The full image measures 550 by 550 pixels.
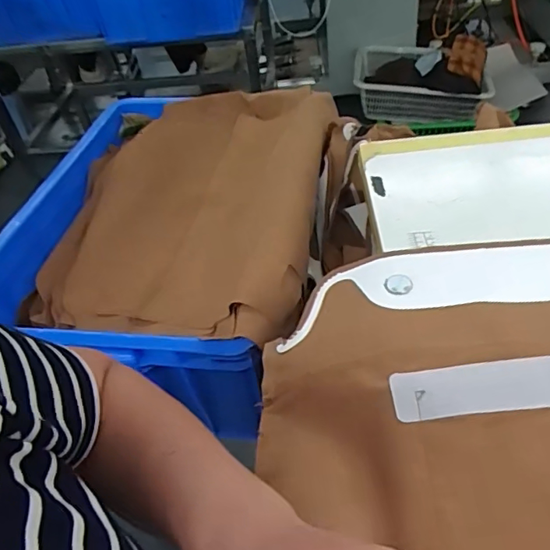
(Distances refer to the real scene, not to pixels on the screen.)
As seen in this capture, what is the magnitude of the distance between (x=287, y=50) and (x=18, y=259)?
7.049ft

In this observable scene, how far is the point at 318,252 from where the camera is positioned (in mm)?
705

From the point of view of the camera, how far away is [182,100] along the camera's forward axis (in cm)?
86.8

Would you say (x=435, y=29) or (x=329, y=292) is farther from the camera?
(x=435, y=29)

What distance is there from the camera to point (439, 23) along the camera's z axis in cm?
213.0

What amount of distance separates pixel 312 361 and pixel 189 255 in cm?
32.8

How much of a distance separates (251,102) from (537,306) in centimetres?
59.7

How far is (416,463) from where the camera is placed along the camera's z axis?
1.040 ft

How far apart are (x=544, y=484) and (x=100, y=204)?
0.69 meters

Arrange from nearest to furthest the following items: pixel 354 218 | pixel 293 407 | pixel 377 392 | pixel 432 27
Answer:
pixel 377 392, pixel 293 407, pixel 354 218, pixel 432 27

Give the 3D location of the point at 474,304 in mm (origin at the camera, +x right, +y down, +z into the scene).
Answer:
(157, 24, 398)

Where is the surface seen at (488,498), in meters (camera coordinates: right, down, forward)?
(0.125, 0.131, 0.297)

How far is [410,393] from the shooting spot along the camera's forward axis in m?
0.34

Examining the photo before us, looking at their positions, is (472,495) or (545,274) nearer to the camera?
(472,495)

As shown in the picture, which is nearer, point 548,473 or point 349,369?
point 548,473

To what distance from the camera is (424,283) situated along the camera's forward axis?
42.0cm

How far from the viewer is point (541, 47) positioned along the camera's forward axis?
182.8 cm

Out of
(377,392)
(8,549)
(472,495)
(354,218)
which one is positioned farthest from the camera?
(354,218)

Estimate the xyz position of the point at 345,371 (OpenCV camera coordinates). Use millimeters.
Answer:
(53, 71, 383)

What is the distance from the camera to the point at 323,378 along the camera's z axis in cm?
38.9

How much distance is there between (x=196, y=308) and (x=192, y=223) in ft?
0.63

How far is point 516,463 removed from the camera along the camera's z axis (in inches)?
12.12

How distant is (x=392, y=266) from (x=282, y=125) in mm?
461
